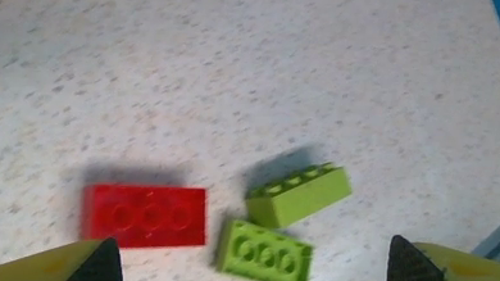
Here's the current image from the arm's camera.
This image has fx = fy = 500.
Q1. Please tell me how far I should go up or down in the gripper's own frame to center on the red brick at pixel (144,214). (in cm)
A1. The gripper should go 10.5 centimetres down.

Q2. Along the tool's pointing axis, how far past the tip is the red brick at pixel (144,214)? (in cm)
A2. Roughly 13.1 centimetres.

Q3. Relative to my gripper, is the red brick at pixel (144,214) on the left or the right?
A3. Looks like left.

